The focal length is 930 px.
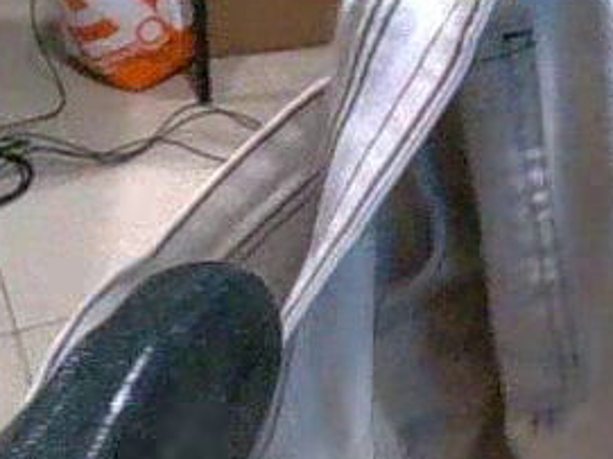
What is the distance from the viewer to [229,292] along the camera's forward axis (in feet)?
0.312

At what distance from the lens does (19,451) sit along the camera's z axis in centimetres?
6.8

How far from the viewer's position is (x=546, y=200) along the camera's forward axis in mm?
272

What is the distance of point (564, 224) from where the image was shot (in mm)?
273
